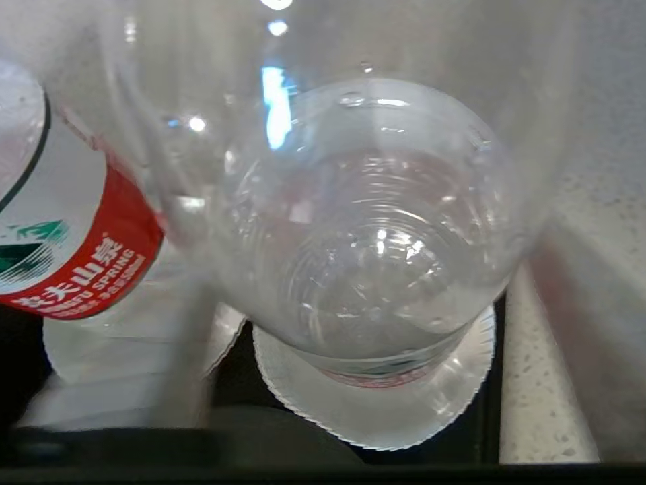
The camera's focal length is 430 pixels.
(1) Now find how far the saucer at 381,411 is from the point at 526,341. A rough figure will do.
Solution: approximately 7 cm
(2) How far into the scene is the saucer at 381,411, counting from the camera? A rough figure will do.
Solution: approximately 15 cm
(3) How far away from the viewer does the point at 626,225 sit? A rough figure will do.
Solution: approximately 18 cm
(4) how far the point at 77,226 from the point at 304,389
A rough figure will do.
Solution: approximately 9 cm
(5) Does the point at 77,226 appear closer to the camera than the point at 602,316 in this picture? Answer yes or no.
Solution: yes
